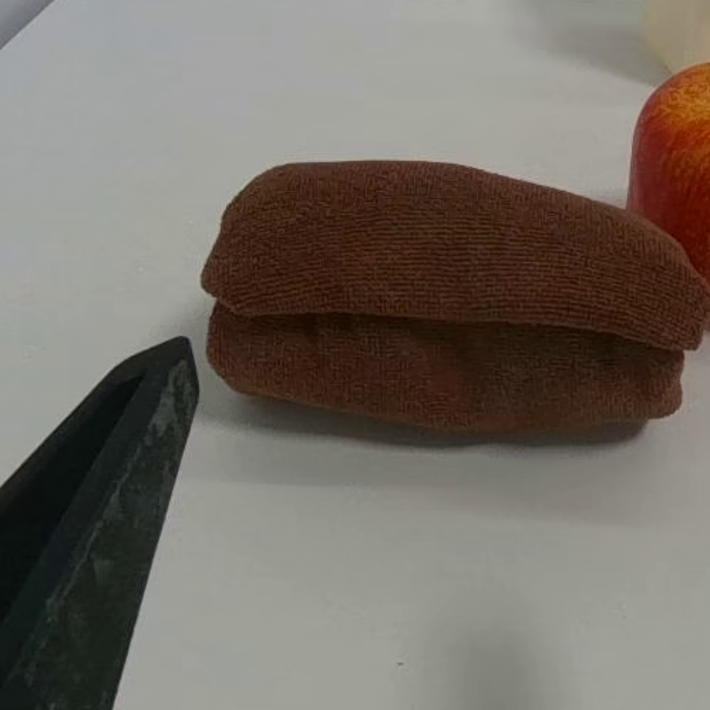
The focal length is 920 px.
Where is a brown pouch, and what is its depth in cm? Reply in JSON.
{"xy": [451, 299], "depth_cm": 21.7}
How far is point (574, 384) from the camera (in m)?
0.23
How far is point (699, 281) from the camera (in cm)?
21.6
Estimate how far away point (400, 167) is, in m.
0.23
